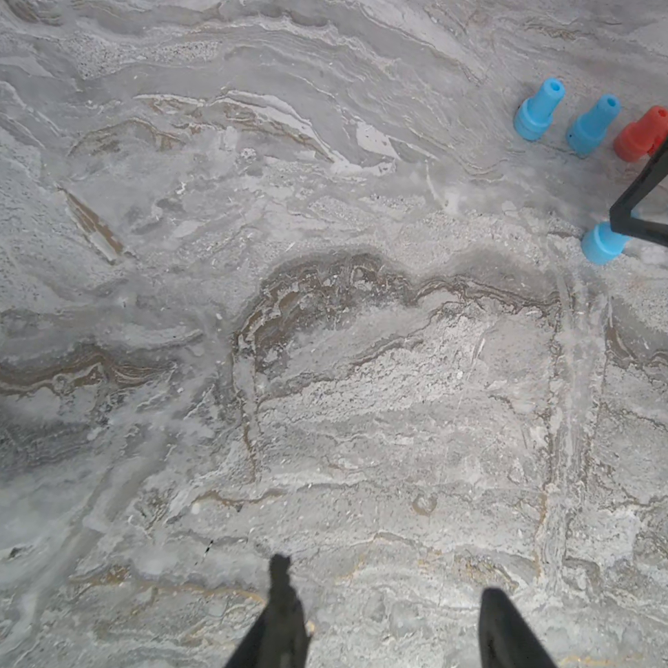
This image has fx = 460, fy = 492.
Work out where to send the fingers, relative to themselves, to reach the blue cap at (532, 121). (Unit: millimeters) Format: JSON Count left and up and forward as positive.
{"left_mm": -107, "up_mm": 76, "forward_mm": 327}
